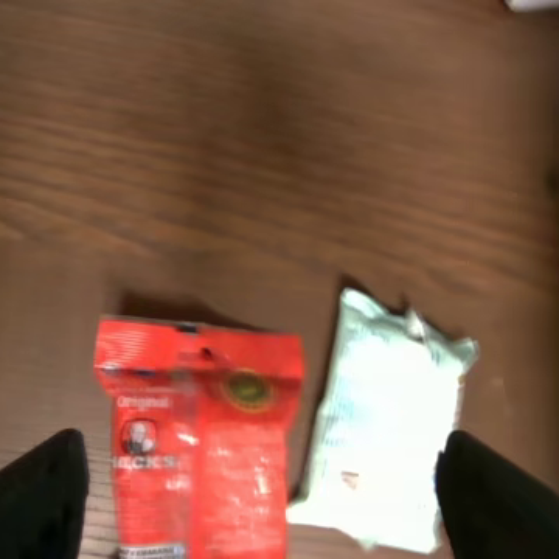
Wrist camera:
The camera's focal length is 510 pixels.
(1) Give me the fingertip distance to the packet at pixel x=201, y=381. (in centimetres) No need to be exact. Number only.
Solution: 17
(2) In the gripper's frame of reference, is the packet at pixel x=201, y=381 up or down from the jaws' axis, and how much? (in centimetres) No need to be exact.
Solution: down: 9
